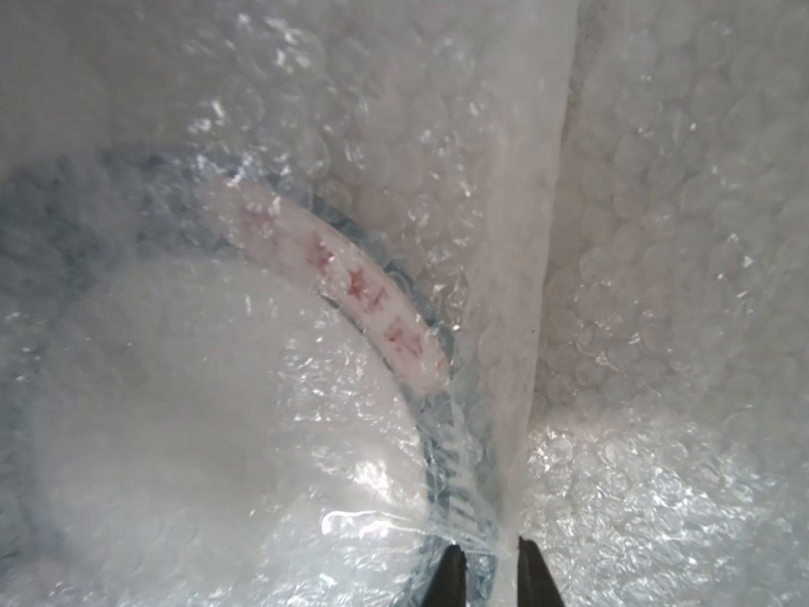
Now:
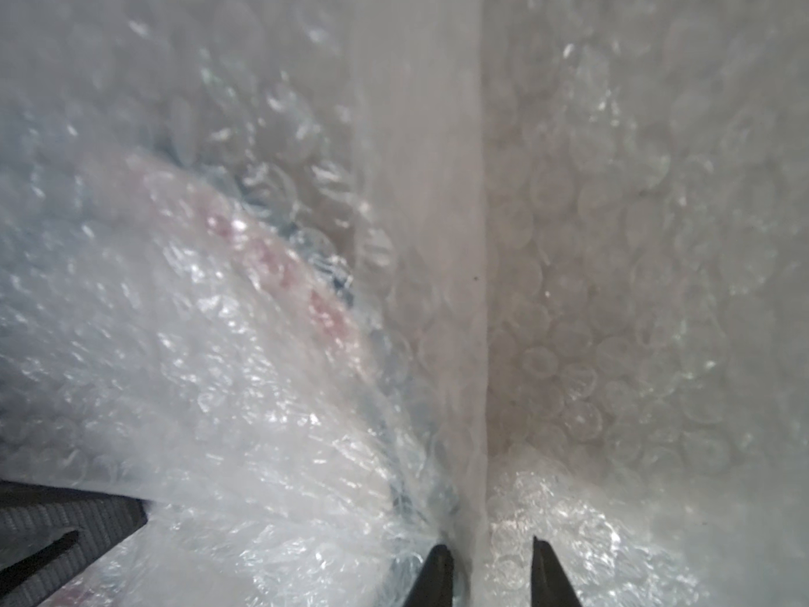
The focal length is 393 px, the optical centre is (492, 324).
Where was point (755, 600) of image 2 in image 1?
[753, 600]
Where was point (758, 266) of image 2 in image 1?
[784, 336]
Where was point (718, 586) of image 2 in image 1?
[728, 589]
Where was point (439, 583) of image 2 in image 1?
on the gripper
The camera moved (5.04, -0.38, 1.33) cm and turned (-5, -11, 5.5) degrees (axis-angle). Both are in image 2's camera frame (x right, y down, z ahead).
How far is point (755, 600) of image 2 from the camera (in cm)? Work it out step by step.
In image 1: (753, 600)
Lens distortion: small, but non-square pixels can throw off triangulation
Estimated depth ≈ 10.9 cm
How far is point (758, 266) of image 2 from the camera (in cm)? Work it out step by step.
In image 1: (784, 336)
Lens distortion: small
Without the rotation = (784, 336) rotated by (5, 11, -5.5) degrees = (922, 263)
Disparity in x = 922 − 758 = 164 px
Pixels from centre = 922 − 492 = 430 px
Depth = (focal length × move right − pixels from centre × move ahead) ÷ disparity = (393 × 5.04 − 430 × 1.33) ÷ 164 = (1980.72 − 571.9) ÷ 164 = 1408.82 ÷ 164 = 8.6 cm
